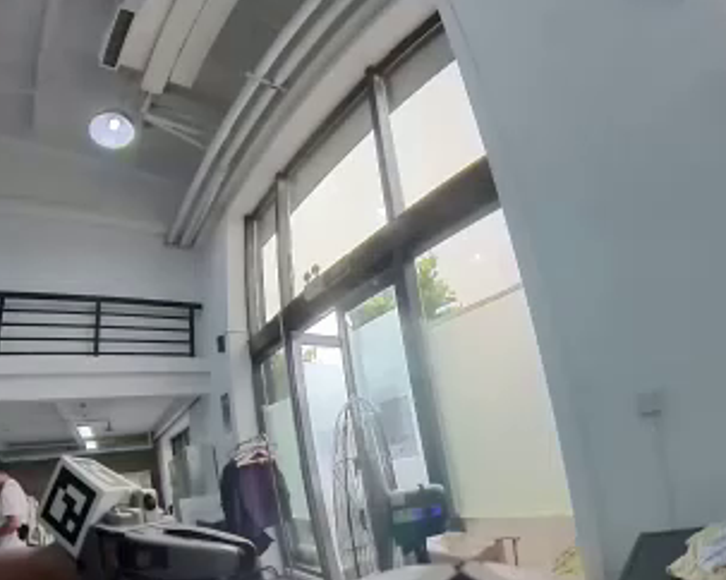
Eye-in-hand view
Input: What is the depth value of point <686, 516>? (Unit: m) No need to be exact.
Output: 0.73 m from the camera.
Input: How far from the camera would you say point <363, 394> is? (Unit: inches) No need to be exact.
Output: Estimated at 108 in.
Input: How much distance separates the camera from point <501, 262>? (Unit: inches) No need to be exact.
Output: Somewhere near 79 in.
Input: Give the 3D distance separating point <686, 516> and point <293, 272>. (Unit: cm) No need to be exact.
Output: They're about 386 cm apart.
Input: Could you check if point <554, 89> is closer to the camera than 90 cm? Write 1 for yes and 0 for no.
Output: 0
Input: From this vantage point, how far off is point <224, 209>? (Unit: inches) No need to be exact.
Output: It's 204 in away.
